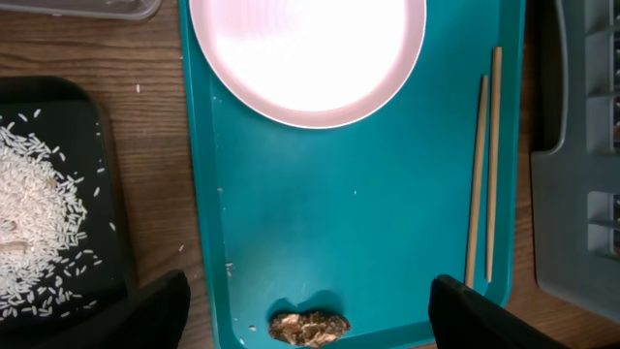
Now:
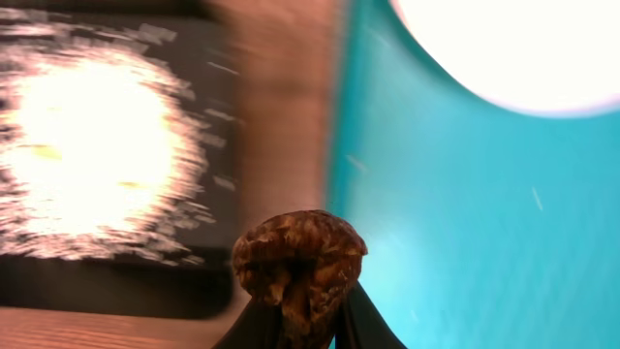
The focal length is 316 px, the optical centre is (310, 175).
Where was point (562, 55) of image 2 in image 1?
[334, 95]
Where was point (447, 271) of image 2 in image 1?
[309, 261]
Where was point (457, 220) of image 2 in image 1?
[304, 218]
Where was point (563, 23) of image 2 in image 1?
[328, 77]
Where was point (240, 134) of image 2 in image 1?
[118, 183]
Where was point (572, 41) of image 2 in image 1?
[337, 86]
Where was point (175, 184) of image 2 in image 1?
[63, 236]
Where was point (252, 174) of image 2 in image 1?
[134, 215]
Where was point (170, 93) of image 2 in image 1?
[49, 160]
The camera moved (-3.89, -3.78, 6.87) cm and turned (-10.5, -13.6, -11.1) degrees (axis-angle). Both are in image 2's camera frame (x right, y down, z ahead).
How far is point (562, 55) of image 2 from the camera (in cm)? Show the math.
Same point in image 1: (334, 95)
Lens distortion: small
Corrected for the turn = (334, 95) rotated by (10.5, 13.6, 11.1) degrees = (440, 38)
Parallax in x = 440 - 562 = -122 px
Pixels from centre = 440 - 310 = 130 px
Depth = (focal length × move right - pixels from centre × move ahead) / parallax = (316 × (-3.89) - 130 × 6.87) / (-122) = (-1229.24 - 893.1) / (-122) = -2122.34 / (-122) = 17.4 cm
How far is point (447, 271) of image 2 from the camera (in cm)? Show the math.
Same point in image 1: (309, 261)
Lens distortion: small
Corrected for the turn = (309, 261) rotated by (10.5, 13.6, 11.1) degrees = (373, 208)
Parallax in x = 373 - 447 = -74 px
Pixels from centre = 373 - 310 = 63 px
Depth = (focal length × move right - pixels from centre × move ahead) / parallax = (316 × (-3.89) - 63 × 6.87) / (-74) = (-1229.24 - 432.81) / (-74) = -1662.05 / (-74) = 22.5 cm
